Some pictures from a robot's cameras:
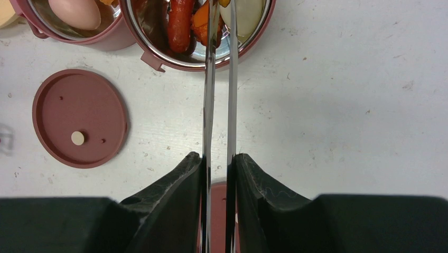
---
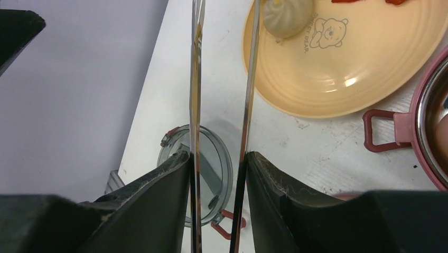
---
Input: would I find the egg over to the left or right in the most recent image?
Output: right
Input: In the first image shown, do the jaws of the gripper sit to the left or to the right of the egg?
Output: right
